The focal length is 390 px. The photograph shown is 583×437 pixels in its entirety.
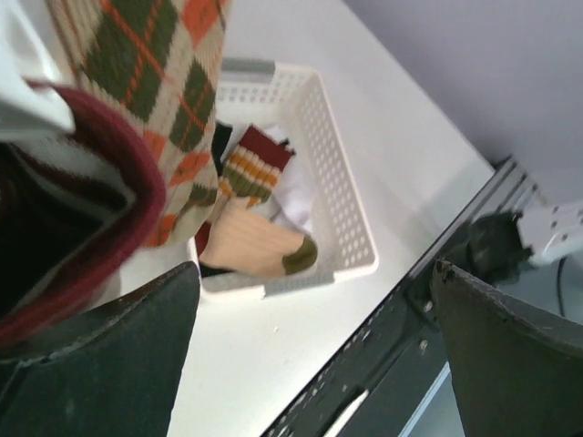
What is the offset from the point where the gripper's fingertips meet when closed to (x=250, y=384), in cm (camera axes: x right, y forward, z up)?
(-5.4, 29.0, -16.7)

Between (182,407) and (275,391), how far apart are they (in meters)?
0.100

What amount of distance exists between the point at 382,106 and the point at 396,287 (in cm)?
32.6

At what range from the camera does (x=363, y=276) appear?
0.540m

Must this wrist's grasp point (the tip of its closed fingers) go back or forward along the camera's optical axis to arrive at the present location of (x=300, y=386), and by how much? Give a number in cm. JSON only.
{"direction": "forward", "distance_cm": 30.6}

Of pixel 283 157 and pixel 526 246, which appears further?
pixel 283 157

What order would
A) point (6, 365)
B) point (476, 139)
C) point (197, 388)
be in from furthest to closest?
point (476, 139)
point (197, 388)
point (6, 365)

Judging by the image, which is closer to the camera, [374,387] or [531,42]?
[374,387]

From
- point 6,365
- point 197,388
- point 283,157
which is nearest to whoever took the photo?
point 6,365

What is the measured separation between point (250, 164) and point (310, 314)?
0.691 ft

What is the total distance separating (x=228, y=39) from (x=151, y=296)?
0.599 m

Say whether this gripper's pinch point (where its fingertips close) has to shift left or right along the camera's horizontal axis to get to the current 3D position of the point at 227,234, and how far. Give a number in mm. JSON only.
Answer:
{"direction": "left", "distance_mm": 80}

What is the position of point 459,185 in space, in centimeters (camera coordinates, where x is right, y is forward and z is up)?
(30.0, 67.7, 5.9)

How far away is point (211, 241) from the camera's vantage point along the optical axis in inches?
17.64

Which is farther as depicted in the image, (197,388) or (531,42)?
(531,42)

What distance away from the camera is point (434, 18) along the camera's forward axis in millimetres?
711

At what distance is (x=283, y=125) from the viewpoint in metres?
0.589

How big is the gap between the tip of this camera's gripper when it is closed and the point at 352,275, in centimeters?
29.7

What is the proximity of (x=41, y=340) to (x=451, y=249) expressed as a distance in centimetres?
55.4

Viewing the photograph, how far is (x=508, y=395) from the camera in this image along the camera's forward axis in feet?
0.276

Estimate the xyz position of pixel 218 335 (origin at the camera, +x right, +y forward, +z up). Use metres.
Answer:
(-0.082, 0.448, -0.133)

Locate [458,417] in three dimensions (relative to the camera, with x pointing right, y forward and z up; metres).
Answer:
(0.222, 0.500, -0.264)

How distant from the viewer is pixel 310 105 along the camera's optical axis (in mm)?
561

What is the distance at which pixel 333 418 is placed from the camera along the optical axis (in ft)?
1.478

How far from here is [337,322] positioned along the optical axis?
1.643 feet

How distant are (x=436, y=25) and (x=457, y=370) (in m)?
0.759

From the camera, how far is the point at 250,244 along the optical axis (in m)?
0.456
